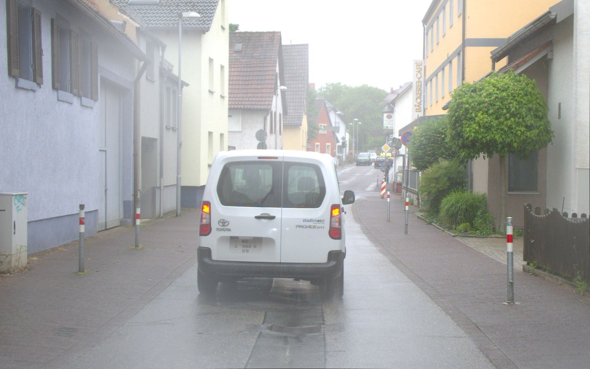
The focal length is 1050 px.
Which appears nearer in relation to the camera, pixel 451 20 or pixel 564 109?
pixel 564 109

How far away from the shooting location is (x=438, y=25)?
186ft

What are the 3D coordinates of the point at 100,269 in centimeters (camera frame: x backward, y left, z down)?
(-1493, 274, 126)

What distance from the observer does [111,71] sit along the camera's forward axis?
23365 mm

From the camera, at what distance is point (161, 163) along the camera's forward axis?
31.4 meters

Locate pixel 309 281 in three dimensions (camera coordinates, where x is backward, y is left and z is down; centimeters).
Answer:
(-1188, -19, 113)

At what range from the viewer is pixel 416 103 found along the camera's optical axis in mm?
69436

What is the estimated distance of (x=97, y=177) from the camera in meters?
21.7

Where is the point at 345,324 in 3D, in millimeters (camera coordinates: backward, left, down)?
(-11817, -588, 1604)

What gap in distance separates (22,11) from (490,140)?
12.6 meters

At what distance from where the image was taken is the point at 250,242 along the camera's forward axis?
1201 centimetres

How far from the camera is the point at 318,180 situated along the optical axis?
12.0 meters

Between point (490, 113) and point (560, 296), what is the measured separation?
12.5 metres

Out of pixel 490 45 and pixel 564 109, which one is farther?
pixel 490 45

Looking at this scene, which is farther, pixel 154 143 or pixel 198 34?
pixel 198 34

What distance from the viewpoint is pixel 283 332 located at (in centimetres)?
1019

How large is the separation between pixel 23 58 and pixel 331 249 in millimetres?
6069

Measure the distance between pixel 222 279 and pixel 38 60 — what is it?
254 inches

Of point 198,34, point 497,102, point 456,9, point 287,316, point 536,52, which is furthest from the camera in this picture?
point 456,9

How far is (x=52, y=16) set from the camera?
1754 cm

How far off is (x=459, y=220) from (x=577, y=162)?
3826mm

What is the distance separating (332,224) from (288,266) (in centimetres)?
69

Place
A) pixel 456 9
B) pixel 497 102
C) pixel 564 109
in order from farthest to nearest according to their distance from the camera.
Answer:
pixel 456 9, pixel 564 109, pixel 497 102
